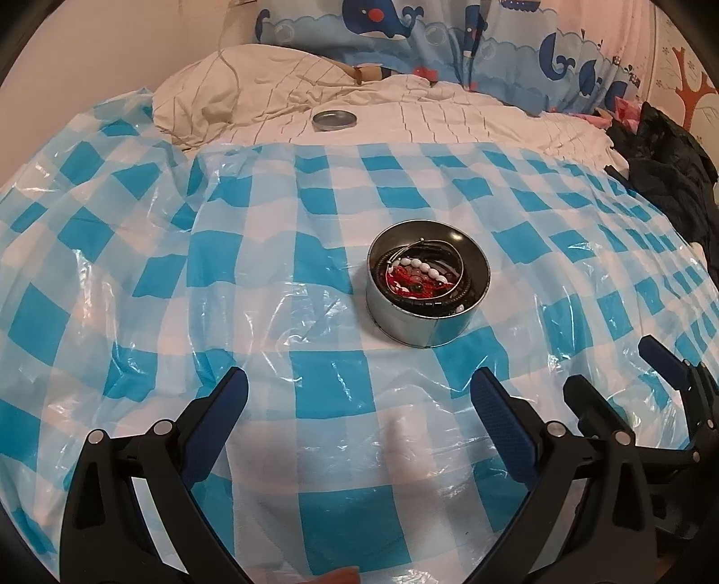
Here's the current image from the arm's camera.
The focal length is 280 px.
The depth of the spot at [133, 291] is 21.3 cm.
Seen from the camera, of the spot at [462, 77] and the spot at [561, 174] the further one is the spot at [462, 77].
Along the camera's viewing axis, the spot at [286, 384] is 18.6 cm out.
